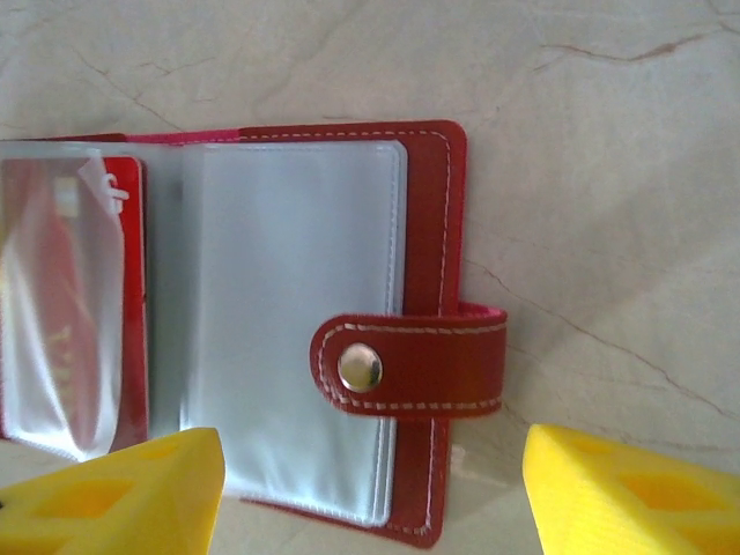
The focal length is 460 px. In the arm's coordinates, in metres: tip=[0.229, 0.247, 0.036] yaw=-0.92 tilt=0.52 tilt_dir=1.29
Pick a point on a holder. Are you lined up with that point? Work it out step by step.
Holder: pixel (429, 231)
Where the gripper would land: (397, 418)
Gap right in the picture ≈ 0.008 m
Gap up in the picture ≈ 0.045 m
Picture right, in the arm's axes = (cos(yaw), sin(yaw)) = (cos(-0.92), sin(-0.92)) = (0.606, -0.796)
Picture up, in the arm's axes = (-sin(yaw), cos(yaw)) = (0.796, 0.606)
Move = gap right × picture right + gap up × picture up = 0.008 × (0.606, -0.796) + 0.045 × (0.796, 0.606) = (0.041, 0.021) m
New position = tip + move = (0.229, 0.247) + (0.041, 0.021) = (0.270, 0.268) m
Length of the move = √(0.041² + 0.021²) = 0.046 m
Lined up (within 0.02 m)? 0.046 ≥ 0.02, so no
